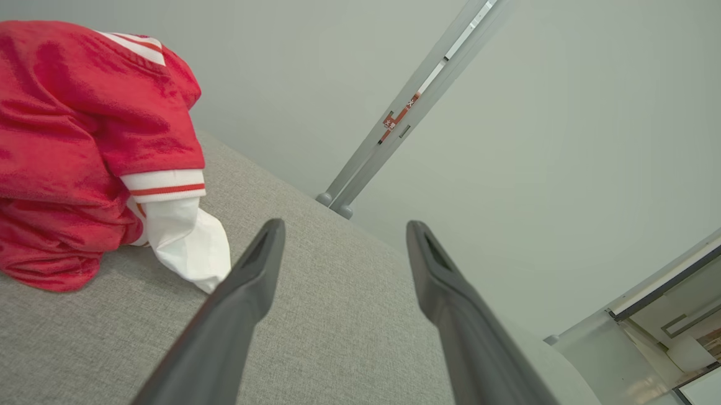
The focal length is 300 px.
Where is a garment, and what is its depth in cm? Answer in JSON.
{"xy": [69, 141], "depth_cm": 16.2}
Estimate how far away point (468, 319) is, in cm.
7.0
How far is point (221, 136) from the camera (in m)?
0.727
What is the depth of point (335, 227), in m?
0.435
